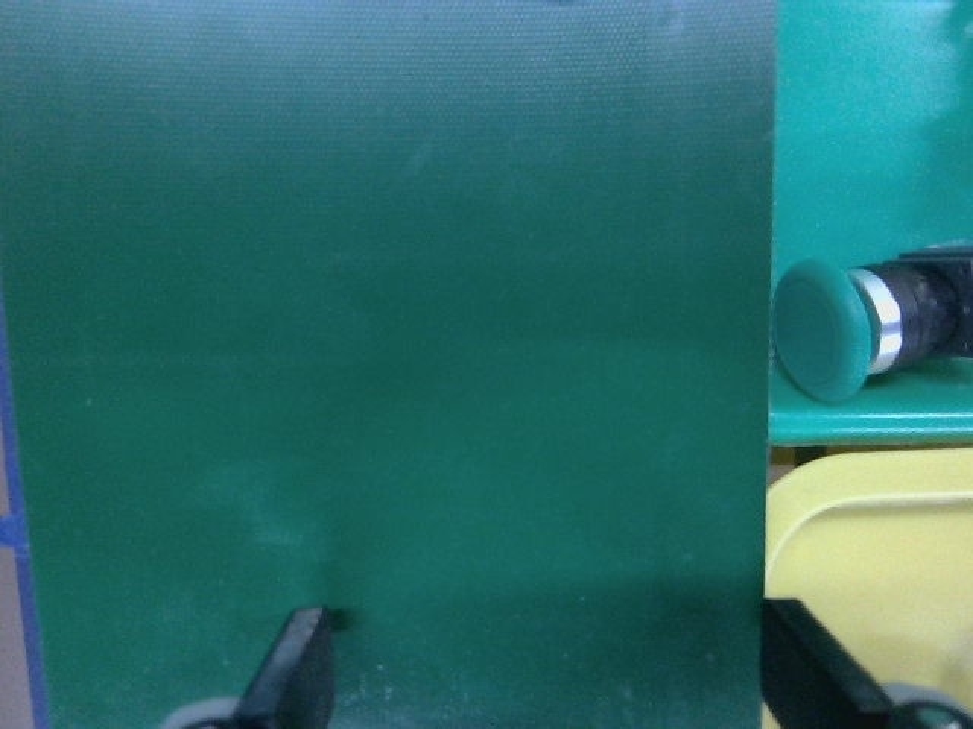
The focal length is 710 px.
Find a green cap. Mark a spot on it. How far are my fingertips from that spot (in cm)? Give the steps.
Where the fingertips would meet: at (541, 619), depth ≈ 16.0 cm
Green cap: at (823, 330), depth ≈ 18.3 cm
Ahead = object depth - fingertip depth = 18.3 - 16.0 = 2.3 cm
Right of the fingertips ≈ 7.5 cm
Down from the fingertips ≈ -6.7 cm
Straight-line distance = sqrt(ahead^2 + right^2 + down^2) = sqrt(2.3^2 + 7.5^2 + (-6.7)^2) = 10.3 cm
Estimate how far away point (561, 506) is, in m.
0.145
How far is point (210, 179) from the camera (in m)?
0.131
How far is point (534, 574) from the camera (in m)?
0.146
